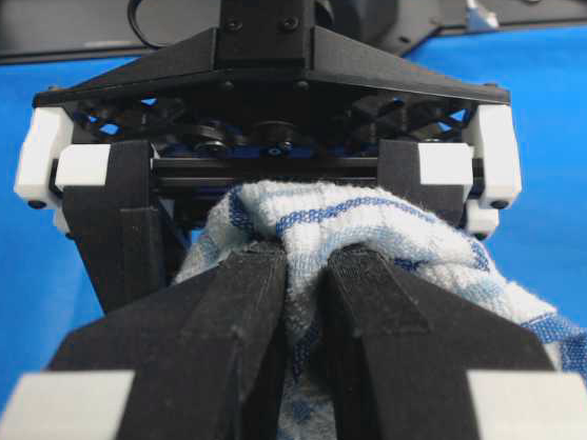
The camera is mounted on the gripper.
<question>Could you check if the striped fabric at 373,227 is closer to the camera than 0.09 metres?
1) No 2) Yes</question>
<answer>1)</answer>
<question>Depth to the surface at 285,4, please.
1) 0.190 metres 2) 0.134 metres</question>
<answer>1)</answer>
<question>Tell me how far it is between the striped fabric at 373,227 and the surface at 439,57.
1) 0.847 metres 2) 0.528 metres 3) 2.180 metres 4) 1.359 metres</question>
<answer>2)</answer>
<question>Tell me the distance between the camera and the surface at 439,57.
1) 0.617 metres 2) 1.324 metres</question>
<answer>1)</answer>
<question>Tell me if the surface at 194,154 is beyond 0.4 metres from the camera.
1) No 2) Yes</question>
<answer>1)</answer>
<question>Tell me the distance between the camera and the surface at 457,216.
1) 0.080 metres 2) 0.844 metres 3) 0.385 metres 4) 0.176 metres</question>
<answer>4)</answer>
